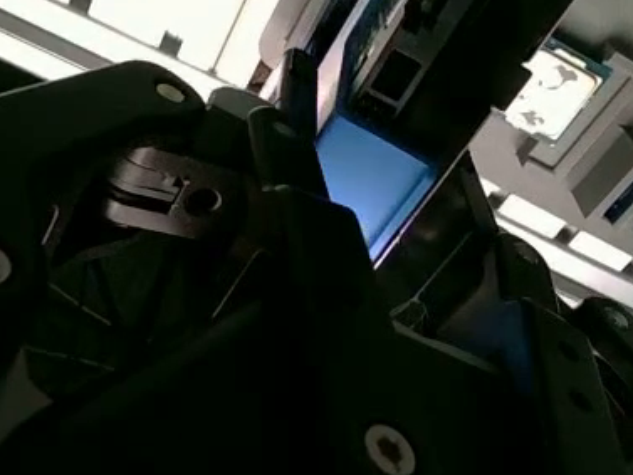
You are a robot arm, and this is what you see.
Tell me the distance from the camera to point (590, 133). [cm] Use a full sentence.
=> Point (590, 133) is at a depth of 26.2 cm.
What is the depth separation between point (610, 153) and point (155, 296), the farther of the two? [cm] Use a full sentence.
=> Seen from the camera, point (155, 296) lies further off than point (610, 153) by about 91.9 cm.
Checking: how far is point (403, 245) from my camera right now? [cm] Use a full sentence.
=> The depth of point (403, 245) is 13.6 cm.
I'm trying to tell which is farther from the camera, point (432, 41) or point (111, 286). Use a full sentence.
=> Between point (432, 41) and point (111, 286), the greater distance from the camera belongs to point (111, 286).
What is the direct line distance between point (111, 286) and point (155, 296)? [cm] Use a full sentence.
=> From point (111, 286) to point (155, 296) it is 23.6 cm.
Based on this photo, what's the distance between point (432, 41) and point (590, 133)? [cm] Use a full sentence.
=> The distance from point (432, 41) to point (590, 133) is 17.7 cm.
